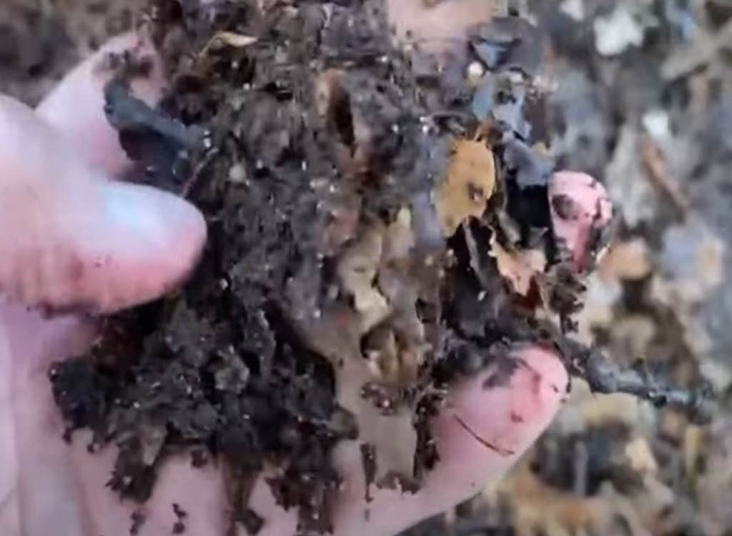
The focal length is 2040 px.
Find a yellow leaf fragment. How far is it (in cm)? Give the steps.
Location: (465, 184)
Endpoints: (447, 236), (482, 141)
Span in pixels = √((482 - 447)² + (236 - 141)²) = 101 px
Physical span ≈ 1.5 cm
Distance from the camera = focal length · physical span / span in pixels = 2040 · 1.5 / 101 = 30.3 cm
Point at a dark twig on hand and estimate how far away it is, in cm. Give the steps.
Location: (635, 381)
Endpoints: (557, 346), (711, 410)
Span in pixels = √((711 - 557)² + (410 - 346)²) = 167 px
Physical span ≈ 2.9 cm
Distance from the camera = focal length · physical span / span in pixels = 2040 · 2.9 / 167 = 35.4 cm
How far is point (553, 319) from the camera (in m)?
0.330
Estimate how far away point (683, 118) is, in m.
0.437
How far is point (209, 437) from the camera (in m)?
0.316
